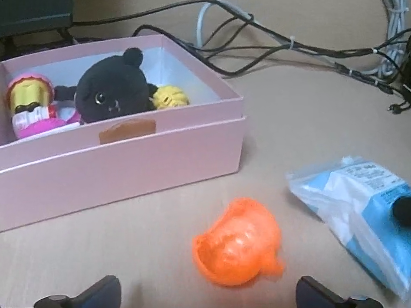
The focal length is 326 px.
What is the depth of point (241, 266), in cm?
18.2
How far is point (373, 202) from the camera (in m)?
0.182
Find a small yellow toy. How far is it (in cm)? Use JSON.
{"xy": [172, 98], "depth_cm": 27.9}
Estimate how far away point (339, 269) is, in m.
0.205
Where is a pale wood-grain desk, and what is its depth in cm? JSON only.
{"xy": [76, 258], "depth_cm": 19.5}
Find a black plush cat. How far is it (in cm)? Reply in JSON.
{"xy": [113, 91], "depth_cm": 25.2}
